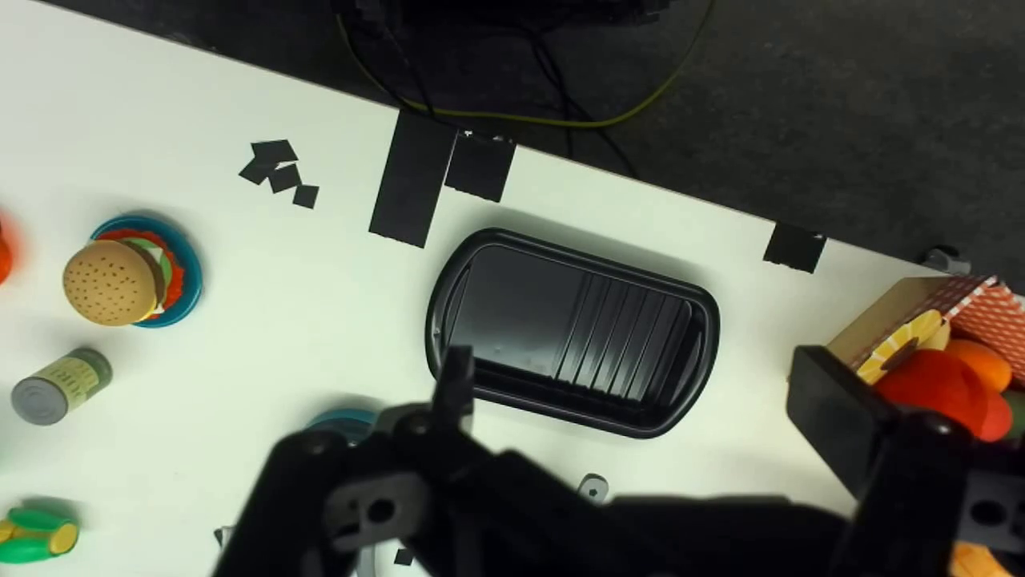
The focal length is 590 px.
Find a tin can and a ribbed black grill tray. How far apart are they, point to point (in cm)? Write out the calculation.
Tin can: at (67, 380), depth ~ 48.7 cm
Ribbed black grill tray: at (520, 305), depth ~ 53.1 cm
Gap across the image ~ 38.0 cm
Depth gap = 53.1 - 48.7 = 4.4 cm
Distance = sqrt(gap across the image**2 + depth gap**2) = sqrt(38.0**2 + 4.4**2) = 38.3 cm
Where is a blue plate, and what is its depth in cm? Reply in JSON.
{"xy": [193, 276], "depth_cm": 50.3}
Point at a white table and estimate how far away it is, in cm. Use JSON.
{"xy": [319, 273], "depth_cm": 51.8}
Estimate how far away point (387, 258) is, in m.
0.517
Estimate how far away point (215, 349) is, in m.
0.535
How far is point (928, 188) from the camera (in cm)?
133.1
